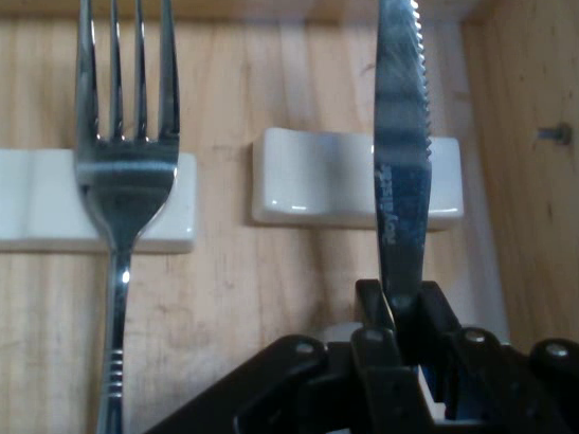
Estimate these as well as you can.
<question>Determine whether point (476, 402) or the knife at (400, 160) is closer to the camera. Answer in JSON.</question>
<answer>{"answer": "point (476, 402)"}</answer>
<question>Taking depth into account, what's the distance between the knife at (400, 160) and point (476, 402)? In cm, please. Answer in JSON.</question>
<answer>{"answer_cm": 7.2}</answer>
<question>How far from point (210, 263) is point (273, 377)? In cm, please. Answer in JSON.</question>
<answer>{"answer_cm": 10.4}</answer>
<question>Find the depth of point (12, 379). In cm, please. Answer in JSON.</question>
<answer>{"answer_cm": 20.5}</answer>
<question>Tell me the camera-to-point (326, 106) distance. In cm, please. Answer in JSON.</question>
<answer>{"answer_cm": 24.9}</answer>
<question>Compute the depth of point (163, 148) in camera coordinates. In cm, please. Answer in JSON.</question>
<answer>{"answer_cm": 21.0}</answer>
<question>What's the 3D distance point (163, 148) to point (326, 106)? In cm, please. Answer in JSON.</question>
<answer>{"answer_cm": 7.1}</answer>
